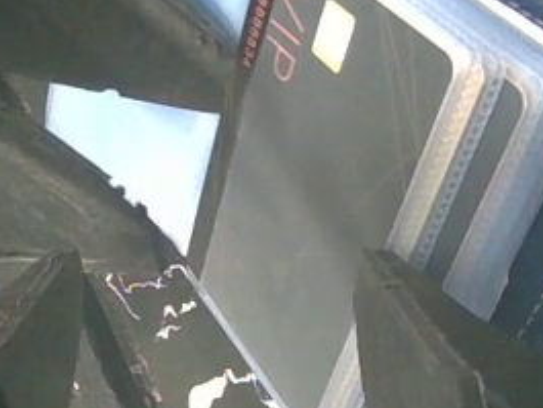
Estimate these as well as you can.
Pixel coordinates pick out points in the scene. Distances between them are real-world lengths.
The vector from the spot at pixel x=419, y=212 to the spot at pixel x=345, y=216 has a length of 1.8 centimeters.
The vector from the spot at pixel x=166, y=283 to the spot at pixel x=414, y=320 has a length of 14.9 centimeters.
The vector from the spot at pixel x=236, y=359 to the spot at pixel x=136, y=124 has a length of 6.5 centimeters.
